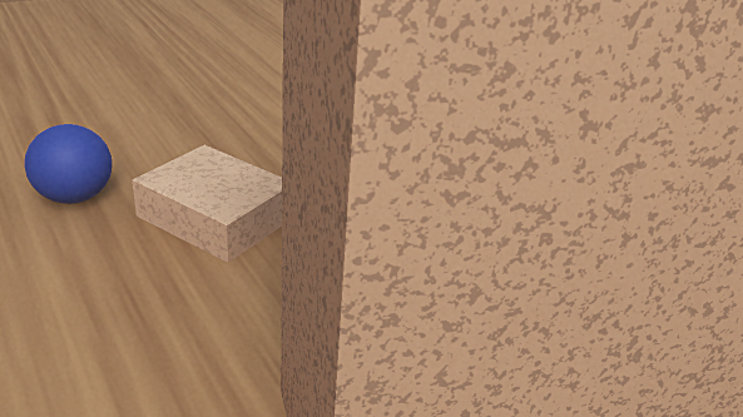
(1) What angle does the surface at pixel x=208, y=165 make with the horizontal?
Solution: ~0°.
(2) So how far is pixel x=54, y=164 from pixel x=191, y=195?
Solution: ~7 centimeters.
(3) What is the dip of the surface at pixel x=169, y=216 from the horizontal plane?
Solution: ~90°.
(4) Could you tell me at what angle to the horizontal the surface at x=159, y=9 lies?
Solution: ~0°.
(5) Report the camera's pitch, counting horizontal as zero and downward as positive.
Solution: ~33°.
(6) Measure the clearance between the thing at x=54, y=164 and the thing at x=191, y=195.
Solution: ~2 centimeters.
